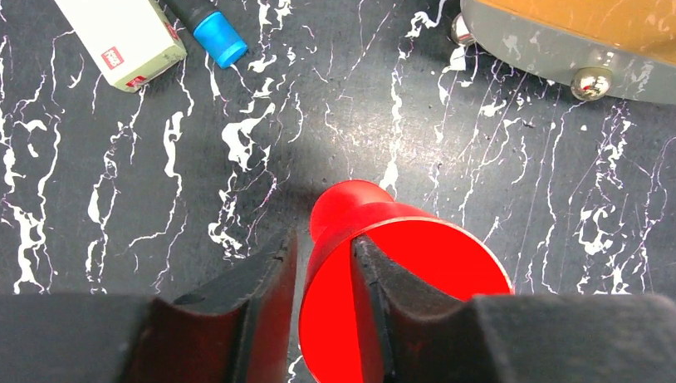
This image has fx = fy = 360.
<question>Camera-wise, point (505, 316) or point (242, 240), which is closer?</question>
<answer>point (505, 316)</answer>
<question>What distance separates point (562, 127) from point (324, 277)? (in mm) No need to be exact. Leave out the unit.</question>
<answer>271</answer>
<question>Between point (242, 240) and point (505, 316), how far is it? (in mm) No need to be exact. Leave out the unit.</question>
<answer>281</answer>
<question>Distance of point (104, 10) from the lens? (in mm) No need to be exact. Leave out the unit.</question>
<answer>236</answer>
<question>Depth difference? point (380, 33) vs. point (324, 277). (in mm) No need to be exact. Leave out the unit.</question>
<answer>154</answer>
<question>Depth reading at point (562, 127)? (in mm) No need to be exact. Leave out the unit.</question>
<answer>302</answer>
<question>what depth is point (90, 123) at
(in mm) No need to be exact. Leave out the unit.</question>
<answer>278</answer>
